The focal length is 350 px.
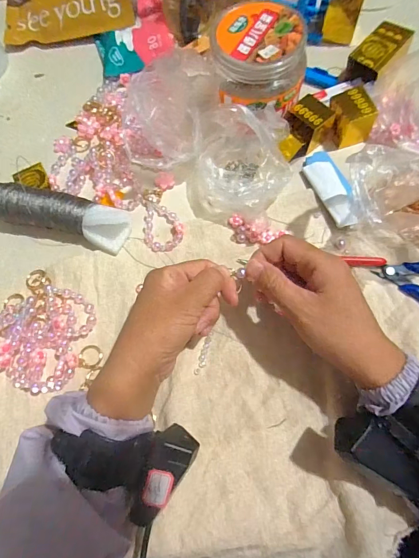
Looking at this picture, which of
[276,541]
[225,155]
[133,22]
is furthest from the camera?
[133,22]

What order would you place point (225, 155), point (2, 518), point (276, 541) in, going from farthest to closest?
point (225, 155), point (276, 541), point (2, 518)

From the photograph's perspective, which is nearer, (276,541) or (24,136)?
(276,541)

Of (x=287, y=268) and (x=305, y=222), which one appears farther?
(x=305, y=222)

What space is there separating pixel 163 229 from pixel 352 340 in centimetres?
23.3

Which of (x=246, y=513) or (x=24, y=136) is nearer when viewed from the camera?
(x=246, y=513)

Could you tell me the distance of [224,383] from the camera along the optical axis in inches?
13.21

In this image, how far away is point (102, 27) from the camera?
50.0 centimetres

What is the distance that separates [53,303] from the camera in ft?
1.186

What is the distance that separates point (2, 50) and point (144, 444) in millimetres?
575

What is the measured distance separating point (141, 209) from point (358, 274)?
252mm

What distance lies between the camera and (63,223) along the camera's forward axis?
0.373 m

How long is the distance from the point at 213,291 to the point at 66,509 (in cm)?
18.3

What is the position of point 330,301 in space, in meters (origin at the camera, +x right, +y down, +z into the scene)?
(0.092, 0.017, 0.266)

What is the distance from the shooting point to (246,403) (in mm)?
327

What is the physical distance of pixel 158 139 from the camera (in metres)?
0.369

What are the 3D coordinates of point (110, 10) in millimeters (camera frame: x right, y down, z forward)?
(-140, -378, 492)

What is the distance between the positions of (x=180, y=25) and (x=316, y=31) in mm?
190

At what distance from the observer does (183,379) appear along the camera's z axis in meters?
0.331

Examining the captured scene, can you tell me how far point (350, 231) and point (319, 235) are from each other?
0.113 ft

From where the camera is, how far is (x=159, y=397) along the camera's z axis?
1.084 feet

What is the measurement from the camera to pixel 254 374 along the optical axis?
335 millimetres

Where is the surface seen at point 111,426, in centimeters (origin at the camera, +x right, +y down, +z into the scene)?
(-7.1, 10.6, 25.2)
